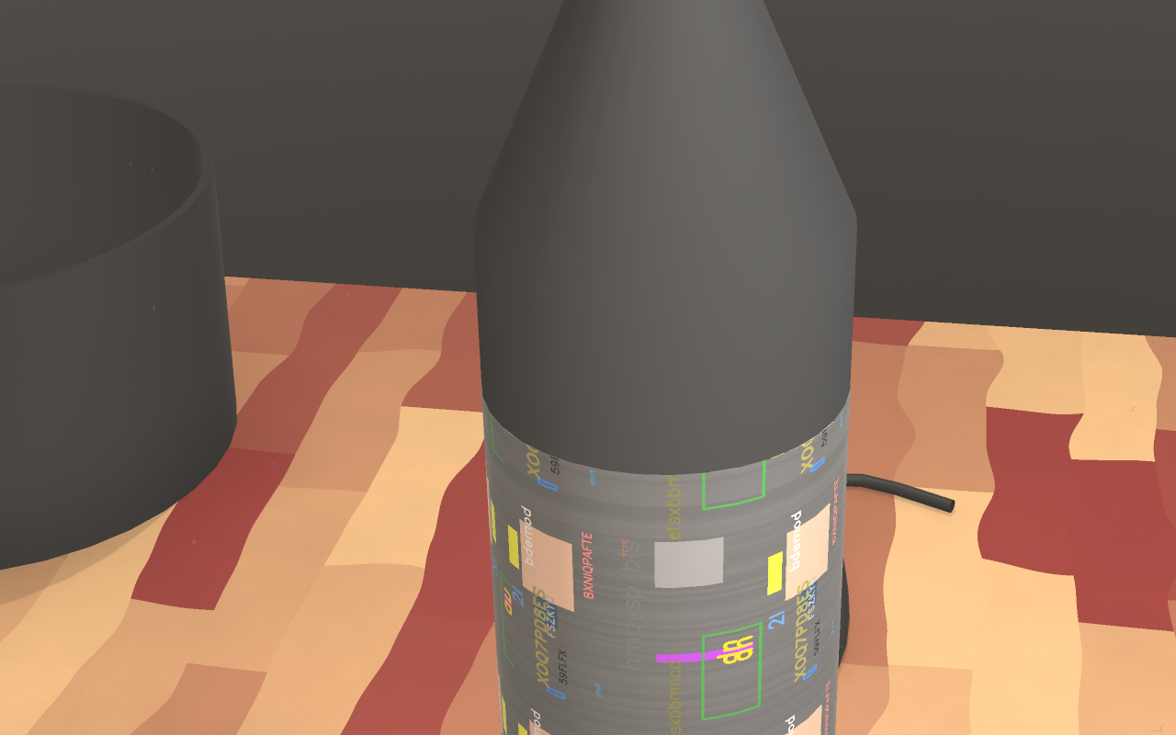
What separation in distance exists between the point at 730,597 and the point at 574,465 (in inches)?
1.67

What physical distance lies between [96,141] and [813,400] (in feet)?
1.338

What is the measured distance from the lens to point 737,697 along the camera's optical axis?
41.7 centimetres

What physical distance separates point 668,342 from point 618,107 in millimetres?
44

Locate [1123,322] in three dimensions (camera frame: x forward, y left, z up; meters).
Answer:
(2.195, -0.575, 0.049)

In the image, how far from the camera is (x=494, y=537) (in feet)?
1.402

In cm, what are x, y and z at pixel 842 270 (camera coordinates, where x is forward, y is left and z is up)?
(39.0, -4.9, 1.9)

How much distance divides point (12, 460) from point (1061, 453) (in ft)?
1.099

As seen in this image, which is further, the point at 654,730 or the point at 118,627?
the point at 118,627

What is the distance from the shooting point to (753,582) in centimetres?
40.5

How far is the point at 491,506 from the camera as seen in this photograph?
1.398 feet

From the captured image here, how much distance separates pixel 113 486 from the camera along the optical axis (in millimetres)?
637

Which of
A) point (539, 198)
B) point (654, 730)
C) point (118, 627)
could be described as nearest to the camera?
point (539, 198)

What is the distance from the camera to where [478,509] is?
653 millimetres

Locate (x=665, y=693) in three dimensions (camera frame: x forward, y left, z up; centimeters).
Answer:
(41.4, -1.6, -6.6)

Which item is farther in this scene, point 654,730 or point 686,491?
point 654,730

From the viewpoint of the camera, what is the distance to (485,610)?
606 millimetres

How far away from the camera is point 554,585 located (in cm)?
41.1

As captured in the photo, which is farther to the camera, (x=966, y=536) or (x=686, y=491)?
(x=966, y=536)

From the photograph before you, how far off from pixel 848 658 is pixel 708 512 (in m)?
0.202

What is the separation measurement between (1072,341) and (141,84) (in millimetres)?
2316

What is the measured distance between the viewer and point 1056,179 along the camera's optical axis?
252.1cm

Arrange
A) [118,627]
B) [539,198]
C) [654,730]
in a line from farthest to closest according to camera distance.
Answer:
[118,627] → [654,730] → [539,198]
